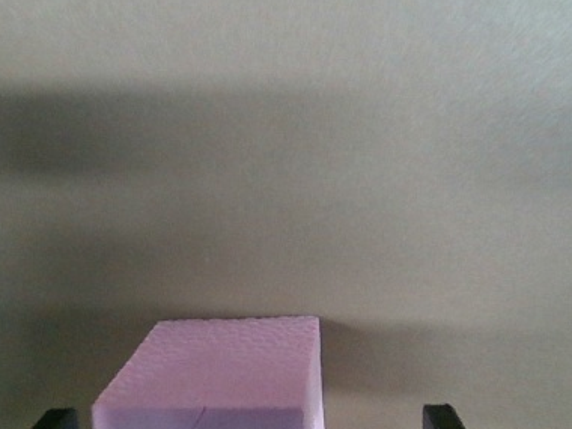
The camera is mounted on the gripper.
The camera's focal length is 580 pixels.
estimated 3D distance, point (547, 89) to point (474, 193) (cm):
4
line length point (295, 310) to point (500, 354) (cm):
7
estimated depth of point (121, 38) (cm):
19
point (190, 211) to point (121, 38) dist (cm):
6
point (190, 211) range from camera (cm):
21
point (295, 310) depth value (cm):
21
